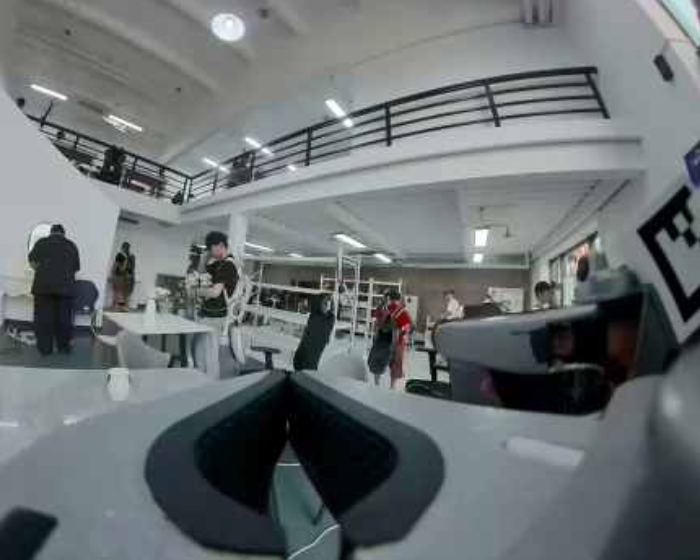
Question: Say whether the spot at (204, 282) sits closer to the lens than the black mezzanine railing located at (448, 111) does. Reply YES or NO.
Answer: YES

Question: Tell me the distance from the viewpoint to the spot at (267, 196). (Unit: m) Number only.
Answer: 3.498

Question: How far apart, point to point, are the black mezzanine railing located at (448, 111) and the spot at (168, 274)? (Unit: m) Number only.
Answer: 7.067

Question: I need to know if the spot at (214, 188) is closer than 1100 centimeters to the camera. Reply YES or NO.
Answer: YES

